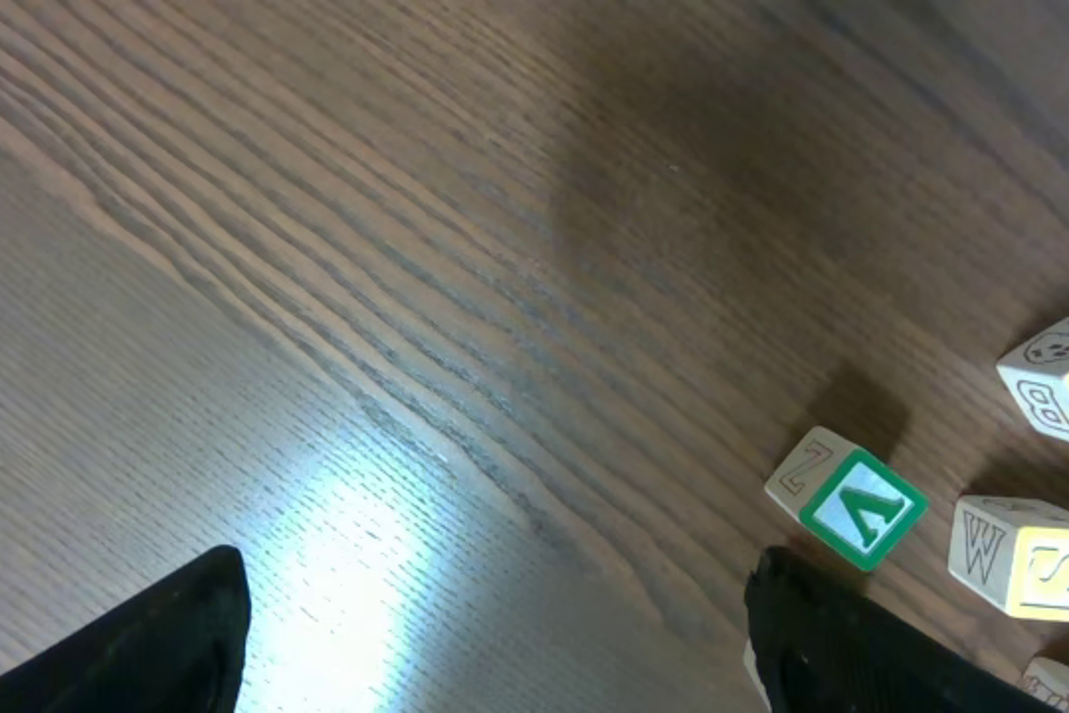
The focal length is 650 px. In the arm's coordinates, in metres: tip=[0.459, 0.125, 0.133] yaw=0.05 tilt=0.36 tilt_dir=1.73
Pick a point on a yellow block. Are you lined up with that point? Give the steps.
Yellow block: at (1064, 557)
Spot straight below the gripper: (506, 413)
Offset right in the picture ≈ 0.174 m
Offset up in the picture ≈ -0.037 m
Picture right, in the arm's axes = (cos(yaw), sin(yaw)) = (cos(0.05), sin(0.05)) = (0.999, 0.050)
Picture up, in the arm's axes = (-sin(yaw), cos(yaw)) = (-0.050, 0.999)
Move = offset right × picture right + offset up × picture up = 0.174 × (0.999, 0.050) + (-0.037) × (-0.050, 0.999) = (0.176, -0.028) m
Goal = tip + move = (0.459, 0.125) + (0.176, -0.028) = (0.635, 0.097) m
Length of the move = √(0.176² + (-0.028)²) = 0.178 m
Lined up (within 0.02 m)? 0.178 ≥ 0.02, so no
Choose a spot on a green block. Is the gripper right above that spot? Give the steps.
Green block: at (866, 508)
Spot straight below the gripper: (506, 413)
Offset right in the picture ≈ 0.114 m
Offset up in the picture ≈ -0.023 m
Picture right, in the arm's axes = (cos(yaw), sin(yaw)) = (cos(0.05), sin(0.05)) = (0.999, 0.050)
Picture up, in the arm's axes = (-sin(yaw), cos(yaw)) = (-0.050, 0.999)
Move = offset right × picture right + offset up × picture up = 0.114 × (0.999, 0.050) + (-0.023) × (-0.050, 0.999) = (0.115, -0.017) m
Goal = tip + move = (0.459, 0.125) + (0.115, -0.017) = (0.574, 0.108) m
Length of the move = √(0.115² + (-0.017)²) = 0.116 m
Lined up (within 0.02 m)? 0.116 ≥ 0.02, so no
